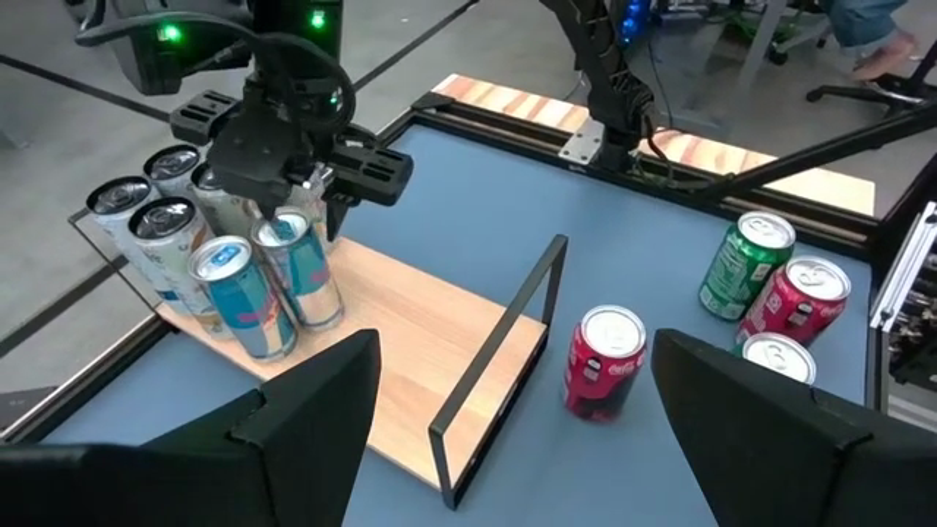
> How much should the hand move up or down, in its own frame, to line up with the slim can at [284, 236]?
Down by 6.5 cm.
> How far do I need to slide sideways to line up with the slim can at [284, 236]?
Left by 18.2 cm.
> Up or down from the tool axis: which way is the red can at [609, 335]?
Down.
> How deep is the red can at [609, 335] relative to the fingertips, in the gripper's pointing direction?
Approx. 26.9 cm.
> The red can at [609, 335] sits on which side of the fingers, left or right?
Right.
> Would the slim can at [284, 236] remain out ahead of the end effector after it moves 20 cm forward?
Yes.
